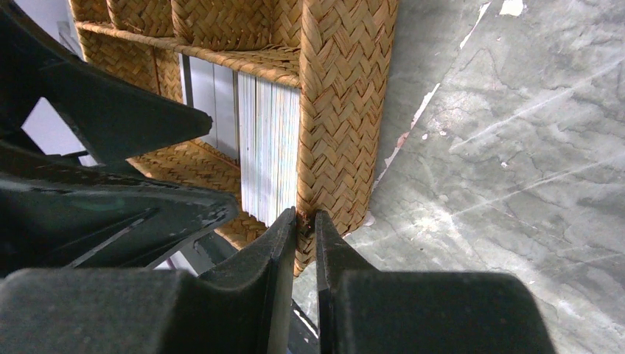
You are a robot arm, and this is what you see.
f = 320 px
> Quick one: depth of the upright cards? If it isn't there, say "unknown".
Approximately 0.152m
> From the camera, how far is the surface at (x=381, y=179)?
Approximately 0.179m
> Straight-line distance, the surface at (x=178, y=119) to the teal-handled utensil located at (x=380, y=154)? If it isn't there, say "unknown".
unknown
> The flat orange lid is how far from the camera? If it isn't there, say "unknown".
unknown
